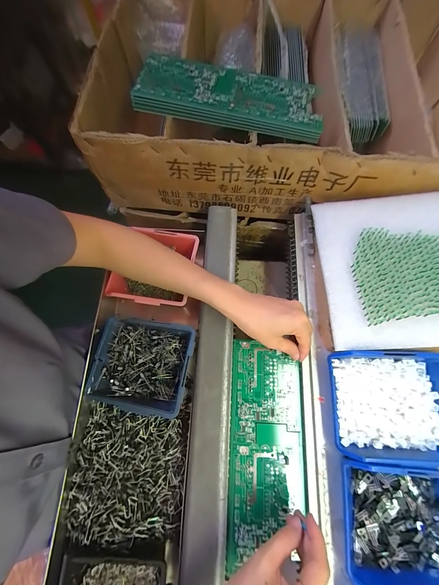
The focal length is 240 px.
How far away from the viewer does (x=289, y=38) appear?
38.6cm

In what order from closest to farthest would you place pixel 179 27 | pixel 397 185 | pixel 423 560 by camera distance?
pixel 423 560
pixel 397 185
pixel 179 27

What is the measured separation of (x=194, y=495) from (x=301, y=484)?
0.437ft

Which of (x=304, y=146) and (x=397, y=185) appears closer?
(x=304, y=146)

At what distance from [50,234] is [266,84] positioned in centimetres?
34.4

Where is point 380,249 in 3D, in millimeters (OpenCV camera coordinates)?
(218, -58, 328)

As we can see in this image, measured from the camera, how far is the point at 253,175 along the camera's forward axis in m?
0.37

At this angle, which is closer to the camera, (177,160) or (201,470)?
(201,470)

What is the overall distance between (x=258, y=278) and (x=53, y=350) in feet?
1.15

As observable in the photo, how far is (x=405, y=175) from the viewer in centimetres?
34.7

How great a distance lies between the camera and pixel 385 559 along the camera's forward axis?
0.26 meters

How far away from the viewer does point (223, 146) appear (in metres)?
0.33

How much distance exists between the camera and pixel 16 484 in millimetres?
196

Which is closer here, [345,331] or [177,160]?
[345,331]

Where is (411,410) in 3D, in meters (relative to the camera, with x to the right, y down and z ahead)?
(0.230, 0.141, 0.290)

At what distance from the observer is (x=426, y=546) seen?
0.27m

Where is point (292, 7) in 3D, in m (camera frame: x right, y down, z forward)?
(0.131, -0.510, 0.435)

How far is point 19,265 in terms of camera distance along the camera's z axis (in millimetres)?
235

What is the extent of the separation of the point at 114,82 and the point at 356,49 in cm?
47.3

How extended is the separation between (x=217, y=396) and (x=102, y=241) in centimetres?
24.5

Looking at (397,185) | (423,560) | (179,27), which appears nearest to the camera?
(423,560)

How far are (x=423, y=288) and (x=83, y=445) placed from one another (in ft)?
1.62

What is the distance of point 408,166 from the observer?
13.16 inches
